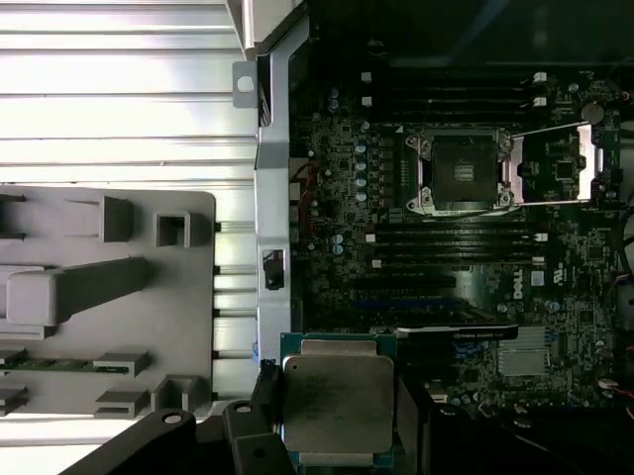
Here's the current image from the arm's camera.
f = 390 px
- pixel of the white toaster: No white toaster visible
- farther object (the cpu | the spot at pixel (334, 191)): spot at pixel (334, 191)
